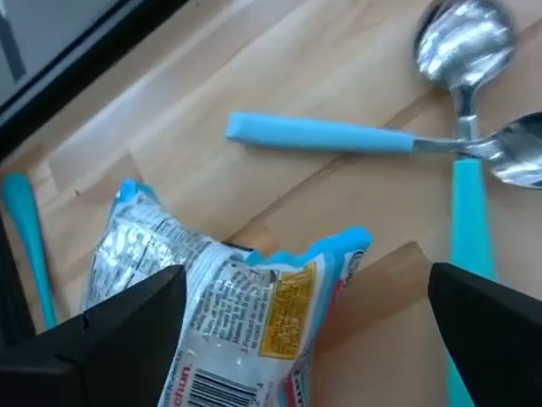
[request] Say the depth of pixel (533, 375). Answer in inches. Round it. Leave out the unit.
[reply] 3
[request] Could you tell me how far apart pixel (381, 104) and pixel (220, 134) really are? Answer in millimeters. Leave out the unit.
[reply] 82
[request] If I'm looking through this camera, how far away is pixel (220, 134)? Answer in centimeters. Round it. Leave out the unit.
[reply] 21
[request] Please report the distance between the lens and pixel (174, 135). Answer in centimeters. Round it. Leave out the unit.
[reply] 22
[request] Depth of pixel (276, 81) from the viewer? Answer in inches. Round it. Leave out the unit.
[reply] 8
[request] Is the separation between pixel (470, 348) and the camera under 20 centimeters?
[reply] Yes
